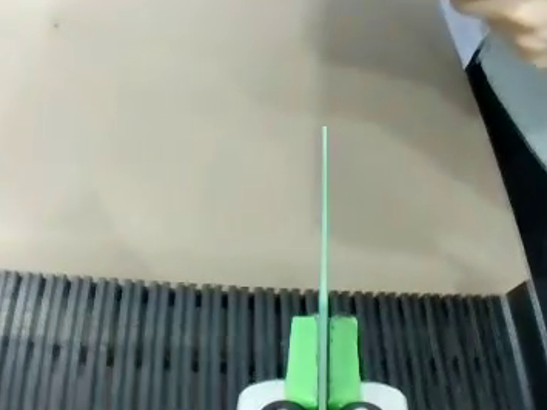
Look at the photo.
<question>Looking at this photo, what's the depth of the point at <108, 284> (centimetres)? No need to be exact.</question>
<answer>32</answer>
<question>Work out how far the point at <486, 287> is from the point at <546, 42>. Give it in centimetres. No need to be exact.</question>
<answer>18</answer>
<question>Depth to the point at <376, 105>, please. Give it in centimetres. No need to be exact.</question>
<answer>48</answer>
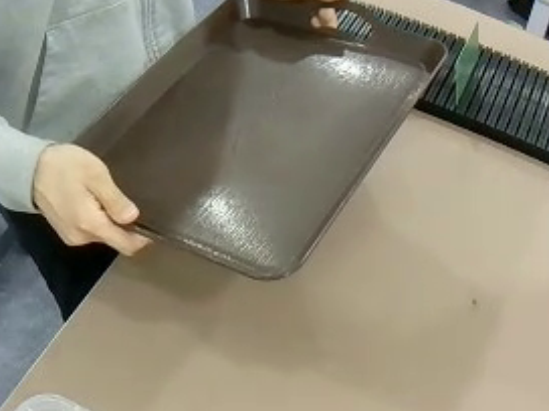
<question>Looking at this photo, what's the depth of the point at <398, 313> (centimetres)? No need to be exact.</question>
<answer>84</answer>
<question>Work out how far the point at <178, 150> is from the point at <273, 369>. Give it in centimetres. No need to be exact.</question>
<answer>26</answer>
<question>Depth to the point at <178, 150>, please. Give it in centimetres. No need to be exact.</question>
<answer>76</answer>
